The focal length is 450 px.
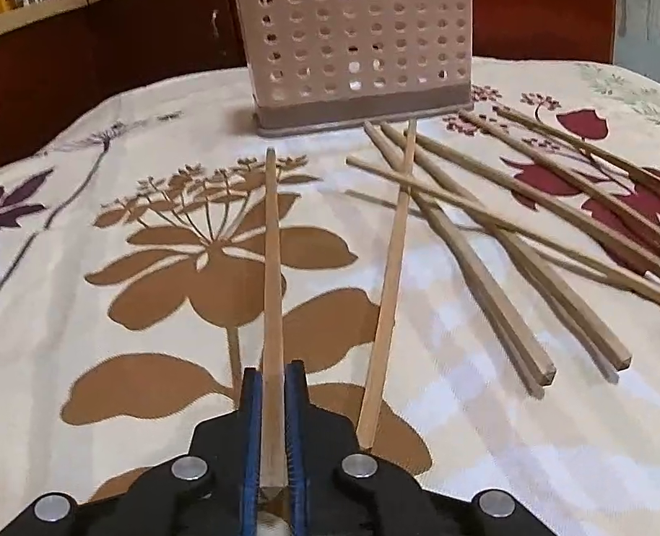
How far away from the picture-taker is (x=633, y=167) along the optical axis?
9.88 inches

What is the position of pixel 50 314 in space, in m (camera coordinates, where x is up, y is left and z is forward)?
(-0.023, 0.134, 0.182)

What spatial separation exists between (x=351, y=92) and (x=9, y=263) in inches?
10.46

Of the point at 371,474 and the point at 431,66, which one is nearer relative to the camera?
the point at 371,474

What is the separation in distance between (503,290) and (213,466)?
0.466ft

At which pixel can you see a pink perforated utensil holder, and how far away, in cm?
(357, 42), 29.0 cm

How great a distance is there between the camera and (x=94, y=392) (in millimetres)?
146

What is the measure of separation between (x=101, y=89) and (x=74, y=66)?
0.11 m

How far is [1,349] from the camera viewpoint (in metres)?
0.16

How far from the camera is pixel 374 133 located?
305 mm

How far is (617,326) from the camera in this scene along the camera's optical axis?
157 millimetres

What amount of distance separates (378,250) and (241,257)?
0.212 feet

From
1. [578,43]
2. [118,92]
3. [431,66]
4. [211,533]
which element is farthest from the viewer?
[118,92]

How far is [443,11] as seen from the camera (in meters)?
0.29

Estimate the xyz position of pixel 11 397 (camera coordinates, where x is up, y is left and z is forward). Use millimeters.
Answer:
(-54, 129, 141)

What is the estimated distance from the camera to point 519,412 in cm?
13.4

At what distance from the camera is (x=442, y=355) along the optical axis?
156 millimetres

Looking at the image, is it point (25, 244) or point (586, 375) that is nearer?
point (586, 375)
